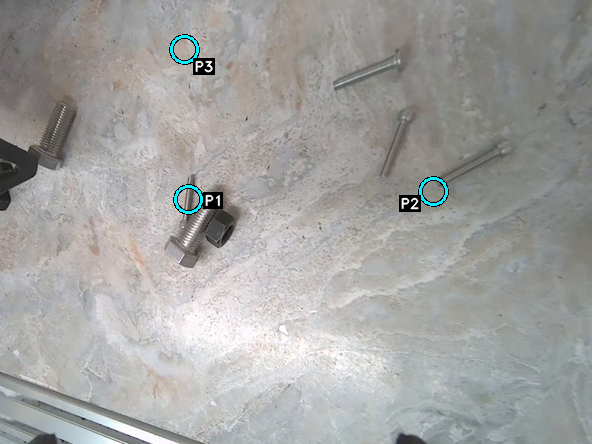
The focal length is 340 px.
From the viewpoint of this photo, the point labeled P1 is 9 inches away.
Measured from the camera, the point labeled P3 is 9 inches away.
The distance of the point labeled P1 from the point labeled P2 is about 6 inches.
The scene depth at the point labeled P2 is 9 inches.
